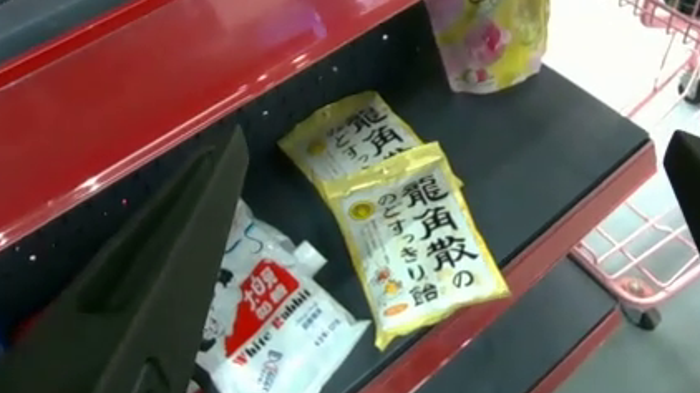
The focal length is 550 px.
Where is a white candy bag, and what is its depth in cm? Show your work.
Location: (281, 334)
Edges: (214, 385), (314, 251)
Apparent size = √((314 - 214)² + (385 - 251)²) = 167 px
Physical size ≈ 14.5 cm
Distance from the camera = focal length · physical size / apparent size = 550 · 14.5 / 167 = 47.8 cm
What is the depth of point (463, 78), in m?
0.660
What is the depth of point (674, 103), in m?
1.147
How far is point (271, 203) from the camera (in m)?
0.607
